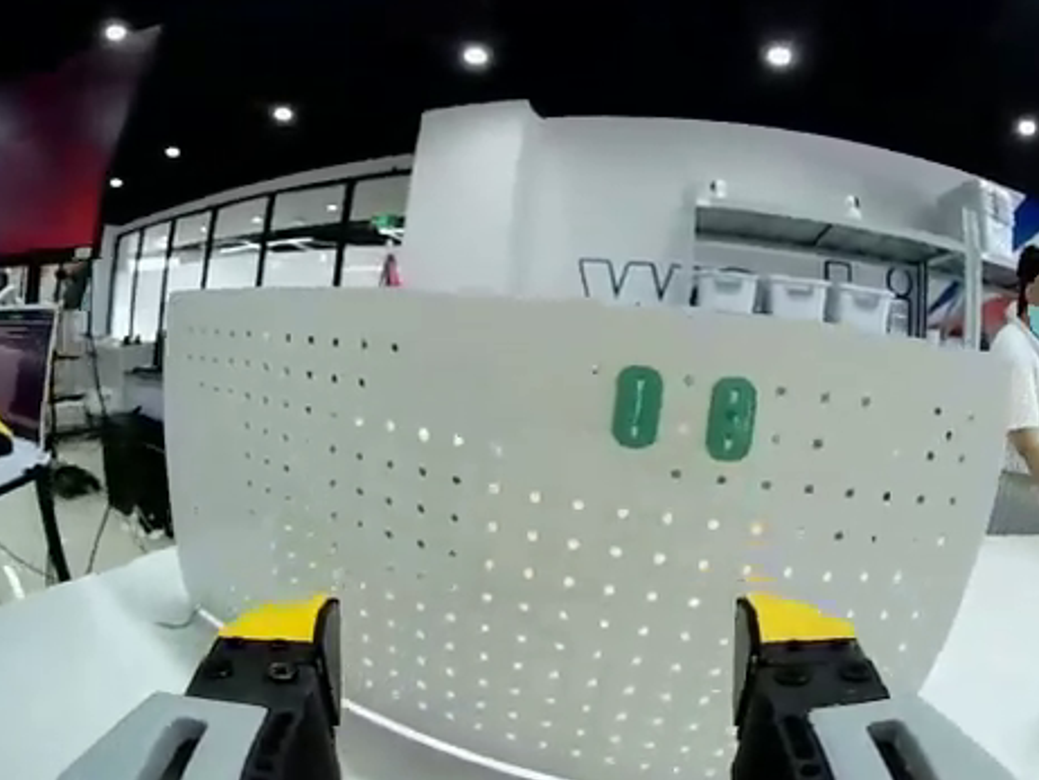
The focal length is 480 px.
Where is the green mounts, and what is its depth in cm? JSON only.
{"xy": [638, 406], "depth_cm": 25.2}
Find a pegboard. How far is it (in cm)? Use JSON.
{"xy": [485, 526], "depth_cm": 28.4}
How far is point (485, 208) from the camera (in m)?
2.57
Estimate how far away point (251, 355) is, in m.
0.34
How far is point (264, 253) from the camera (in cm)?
401.5
